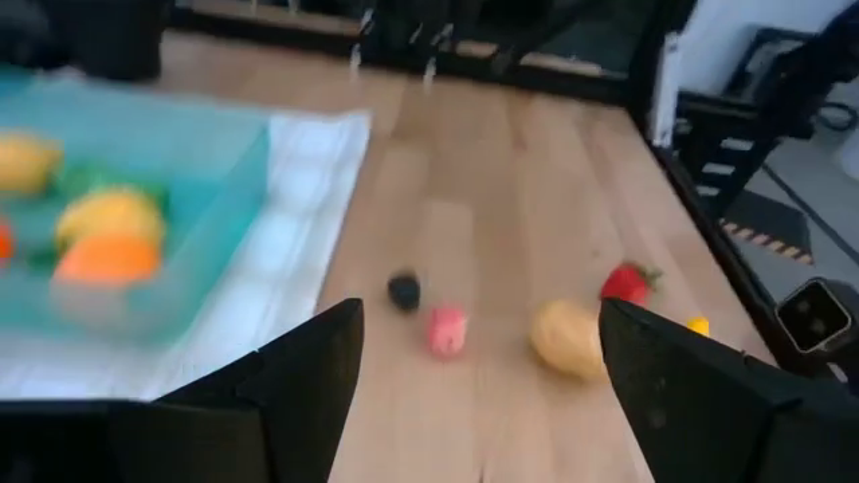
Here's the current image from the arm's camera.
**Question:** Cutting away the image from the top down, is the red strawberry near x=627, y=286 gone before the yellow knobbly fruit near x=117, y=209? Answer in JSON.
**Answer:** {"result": "no"}

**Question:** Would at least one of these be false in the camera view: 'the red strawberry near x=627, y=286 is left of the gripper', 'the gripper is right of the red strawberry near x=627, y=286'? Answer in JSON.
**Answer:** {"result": "yes"}

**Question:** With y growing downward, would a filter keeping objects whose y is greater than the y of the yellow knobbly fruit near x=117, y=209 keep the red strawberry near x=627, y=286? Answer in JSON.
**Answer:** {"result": "yes"}

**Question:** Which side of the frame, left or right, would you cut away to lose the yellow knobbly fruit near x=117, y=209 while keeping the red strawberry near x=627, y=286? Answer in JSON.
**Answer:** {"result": "left"}

